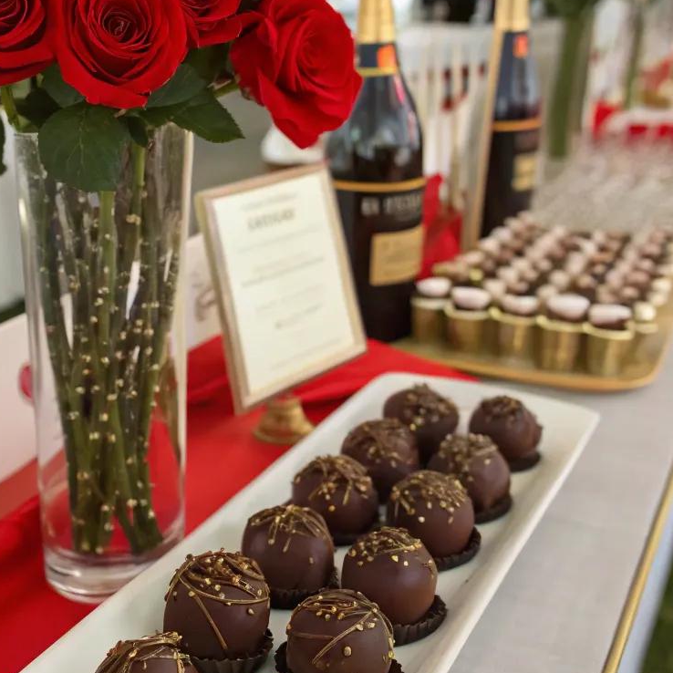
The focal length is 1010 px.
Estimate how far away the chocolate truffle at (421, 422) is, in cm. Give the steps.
Endpoints: (394, 393), (438, 450)
Actual size ≈ 5.9 cm
Apparent size = √((438 - 394)² + (450 - 393)²) = 72 px
Depth = focal length · actual size / apparent size = 1010 · 5.9 / 72 = 82.8 cm
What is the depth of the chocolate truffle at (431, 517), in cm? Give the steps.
Endpoints: (394, 485), (470, 547)
Actual size ≈ 6.5 cm
Apparent size = √((470 - 394)² + (547 - 485)²) = 98 px
Depth = focal length · actual size / apparent size = 1010 · 6.5 / 98 = 67.0 cm
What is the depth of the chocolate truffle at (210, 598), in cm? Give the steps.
Endpoints: (219, 550), (219, 660)
Actual size ≈ 6.0 cm
Apparent size = 660 - 550 = 110 px
Depth = focal length · actual size / apparent size = 1010 · 6.0 / 110 = 55.1 cm
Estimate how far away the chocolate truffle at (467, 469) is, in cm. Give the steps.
Endpoints: (445, 438), (509, 508)
Actual size ≈ 6.9 cm
Apparent size = √((509 - 445)² + (508 - 438)²) = 95 px
Depth = focal length · actual size / apparent size = 1010 · 6.9 / 95 = 73.4 cm
